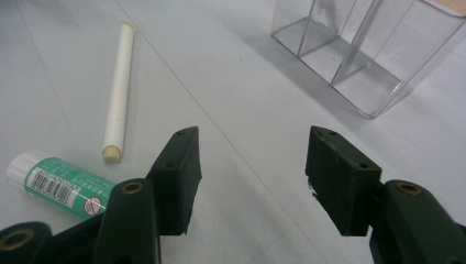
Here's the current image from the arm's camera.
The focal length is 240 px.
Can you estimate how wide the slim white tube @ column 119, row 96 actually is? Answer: 1.3 cm
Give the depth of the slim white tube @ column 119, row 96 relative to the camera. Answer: 18.5 cm
